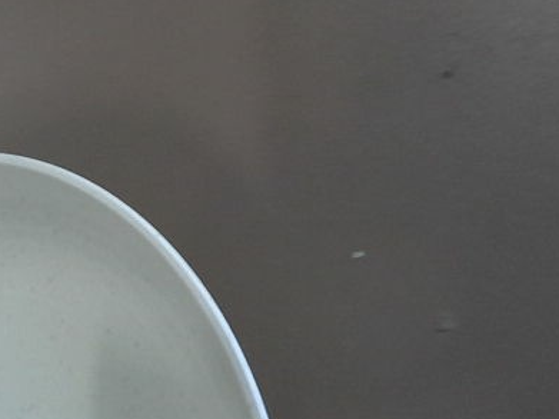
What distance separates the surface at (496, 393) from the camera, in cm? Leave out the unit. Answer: 23.0
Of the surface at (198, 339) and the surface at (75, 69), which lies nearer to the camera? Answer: surface at (198, 339)
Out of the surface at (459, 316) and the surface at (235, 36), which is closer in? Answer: surface at (459, 316)
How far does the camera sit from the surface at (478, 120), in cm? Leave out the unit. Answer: 24.9
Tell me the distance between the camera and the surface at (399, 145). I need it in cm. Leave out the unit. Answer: 25.5
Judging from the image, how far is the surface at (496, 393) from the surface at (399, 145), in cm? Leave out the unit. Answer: 9.3
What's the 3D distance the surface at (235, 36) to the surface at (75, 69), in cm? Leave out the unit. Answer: 8.2
